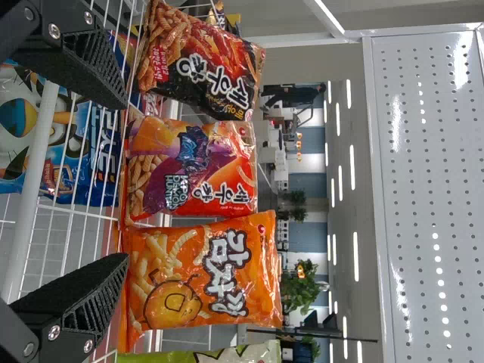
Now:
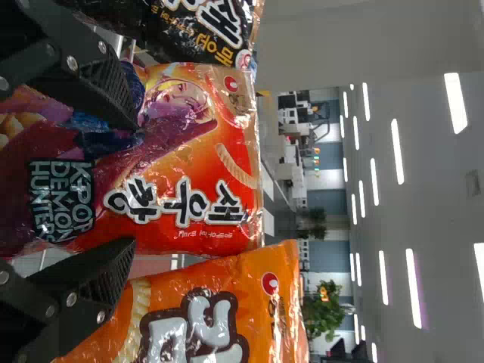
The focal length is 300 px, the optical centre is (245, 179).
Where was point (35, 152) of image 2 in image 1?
[166, 171]
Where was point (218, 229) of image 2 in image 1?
[237, 205]
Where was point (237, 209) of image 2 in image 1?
[245, 196]
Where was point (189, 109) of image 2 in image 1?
[226, 149]
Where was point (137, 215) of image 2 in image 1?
[204, 199]
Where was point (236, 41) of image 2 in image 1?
[245, 106]
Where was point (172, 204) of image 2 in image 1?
[218, 194]
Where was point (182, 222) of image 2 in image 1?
[222, 202]
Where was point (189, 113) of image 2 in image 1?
[226, 151]
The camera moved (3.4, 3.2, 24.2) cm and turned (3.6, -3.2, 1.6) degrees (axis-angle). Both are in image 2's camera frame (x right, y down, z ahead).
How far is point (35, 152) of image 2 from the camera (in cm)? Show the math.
In image 1: (166, 171)
Lens distortion: small
Without the rotation = (166, 171) rotated by (-3.6, 3.2, -1.6) degrees = (184, 192)
Disparity in x = 184 - 35 = 149 px
Pixels from centre = 184 - 245 = -61 px
Depth = (focal length * move right - pixels from centre * move ahead) / disparity = (300 * 3.4 - (-61) * 24.2) / 149 = (1020 - (-1476.2)) / 149 = 2496.2 / 149 = 16.8 cm
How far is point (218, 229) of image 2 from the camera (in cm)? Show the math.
In image 1: (237, 205)
Lens distortion: small
Without the rotation = (237, 205) rotated by (-3.6, 3.2, -1.6) degrees = (255, 224)
Disparity in x = 255 - 218 = 37 px
Pixels from centre = 255 - 245 = 10 px
Depth = (focal length * move right - pixels from centre * move ahead) / disparity = (300 * 3.4 - 10 * 24.2) / 37 = (1020 - 242) / 37 = 778 / 37 = 21.0 cm
